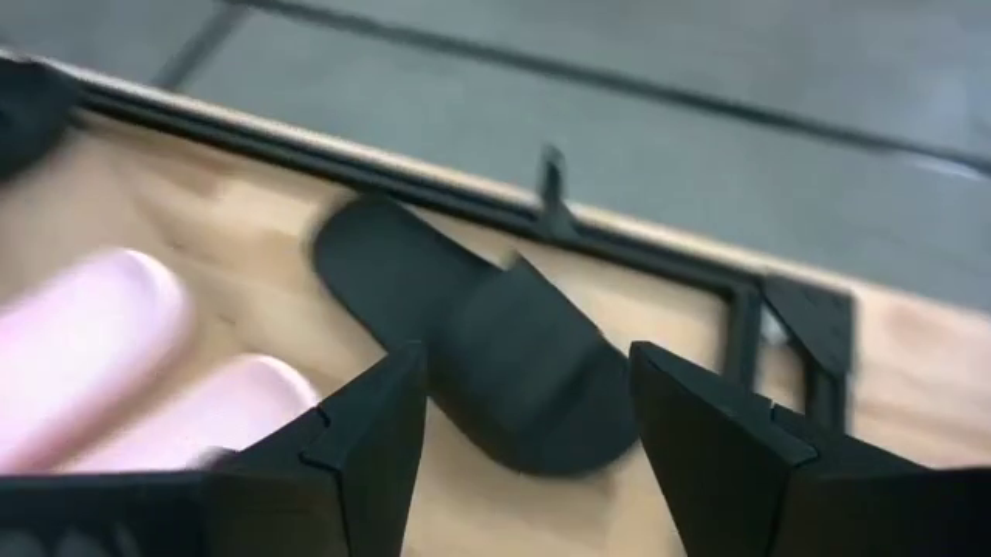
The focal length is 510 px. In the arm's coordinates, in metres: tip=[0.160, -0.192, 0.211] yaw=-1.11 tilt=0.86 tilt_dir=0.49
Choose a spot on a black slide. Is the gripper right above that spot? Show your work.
Black slide: at (528, 370)
Where the gripper would land: (521, 482)
Offset right in the picture ≈ 0.005 m
Offset up in the picture ≈ 0.052 m
Picture right, in the arm's axes = (cos(yaw), sin(yaw)) = (cos(-1.11), sin(-1.11)) = (0.445, -0.896)
Picture up, in the arm's axes = (-sin(yaw), cos(yaw)) = (0.896, 0.445)
Move = offset right × picture right + offset up × picture up = 0.005 × (0.445, -0.896) + 0.052 × (0.896, 0.445) = (0.049, 0.019) m
New position = tip + move = (0.160, -0.192) + (0.049, 0.019) = (0.209, -0.173) m
Length of the move = √(0.049² + 0.019²) = 0.053 m
Lined up (within 0.02 m)? 0.053 ≥ 0.02, so no
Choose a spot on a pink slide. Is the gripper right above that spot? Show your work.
Pink slide: at (95, 330)
Where the gripper would land: (521, 482)
Offset right in the picture ≈ -0.233 m
Offset up in the picture ≈ 0.068 m
Picture right, in the arm's axes = (cos(yaw), sin(yaw)) = (cos(-1.11), sin(-1.11)) = (0.445, -0.896)
Picture up, in the arm's axes = (-sin(yaw), cos(yaw)) = (0.896, 0.445)
Move = offset right × picture right + offset up × picture up = -0.233 × (0.445, -0.896) + 0.068 × (0.896, 0.445) = (-0.043, 0.239) m
New position = tip + move = (0.160, -0.192) + (-0.043, 0.239) = (0.117, 0.047) m
Length of the move = √((-0.043)² + 0.239²) = 0.243 m
Lined up (within 0.02 m)? 0.243 ≥ 0.02, so no
